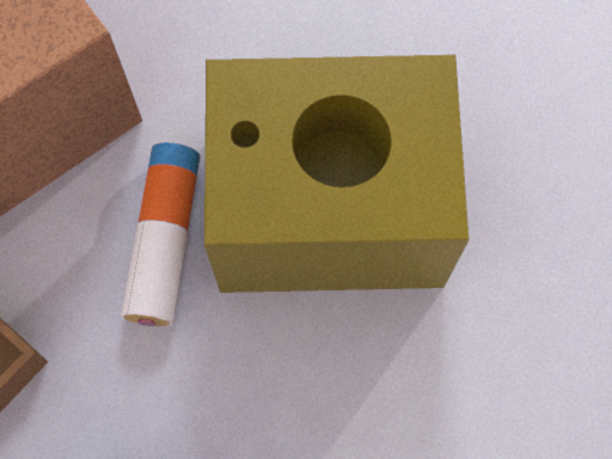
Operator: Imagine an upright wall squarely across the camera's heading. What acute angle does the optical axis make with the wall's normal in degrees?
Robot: approx. 73°
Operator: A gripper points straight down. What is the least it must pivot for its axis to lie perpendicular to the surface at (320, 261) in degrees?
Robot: approx. 90°
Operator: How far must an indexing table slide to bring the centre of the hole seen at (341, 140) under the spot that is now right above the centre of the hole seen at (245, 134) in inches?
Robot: approx. 1.2 in
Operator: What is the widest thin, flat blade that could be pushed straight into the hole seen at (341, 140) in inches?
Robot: approx. 1.3 in
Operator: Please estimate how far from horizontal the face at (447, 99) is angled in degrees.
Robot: approx. 0°
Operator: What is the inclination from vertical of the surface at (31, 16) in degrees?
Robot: approx. 90°
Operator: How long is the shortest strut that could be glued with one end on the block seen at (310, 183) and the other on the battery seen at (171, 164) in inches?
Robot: approx. 0.3 in
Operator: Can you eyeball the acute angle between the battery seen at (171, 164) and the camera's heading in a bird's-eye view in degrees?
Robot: approx. 7°
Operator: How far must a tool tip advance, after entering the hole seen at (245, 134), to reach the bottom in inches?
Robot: approx. 0.5 in
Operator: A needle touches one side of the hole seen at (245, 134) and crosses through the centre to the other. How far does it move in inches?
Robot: approx. 0.4 in
